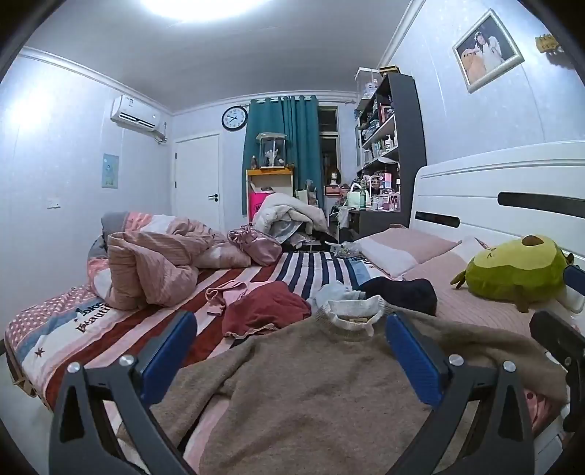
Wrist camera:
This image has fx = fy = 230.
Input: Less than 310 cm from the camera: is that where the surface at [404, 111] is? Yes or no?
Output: Yes
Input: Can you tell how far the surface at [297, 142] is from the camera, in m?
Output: Roughly 2.950 m
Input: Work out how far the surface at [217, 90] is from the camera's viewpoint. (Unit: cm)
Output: Roughly 261.1 cm
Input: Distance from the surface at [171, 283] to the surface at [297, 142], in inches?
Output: Roughly 110.8 in
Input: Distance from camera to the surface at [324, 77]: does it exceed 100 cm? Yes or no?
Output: Yes
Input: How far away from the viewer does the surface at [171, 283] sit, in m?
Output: Roughly 0.698 m
